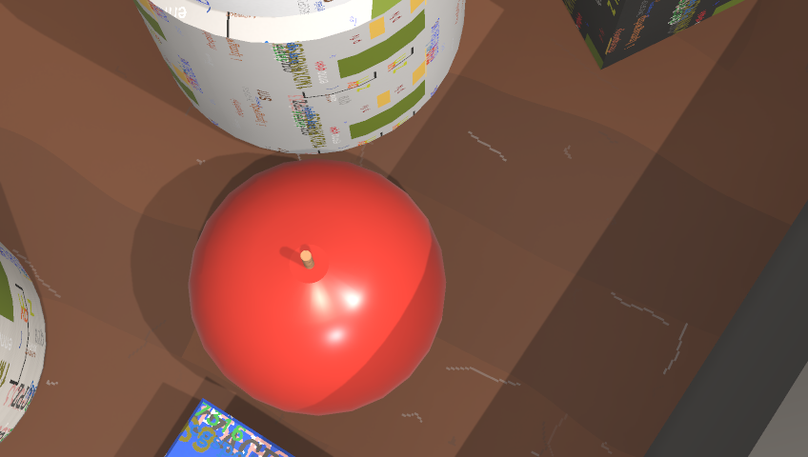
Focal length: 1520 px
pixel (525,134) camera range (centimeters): 43.1
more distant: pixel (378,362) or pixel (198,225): pixel (198,225)
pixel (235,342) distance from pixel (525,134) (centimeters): 11.2
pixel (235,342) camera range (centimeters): 36.8
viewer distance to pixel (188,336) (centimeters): 42.0
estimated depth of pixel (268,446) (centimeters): 38.5
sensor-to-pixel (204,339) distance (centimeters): 37.9
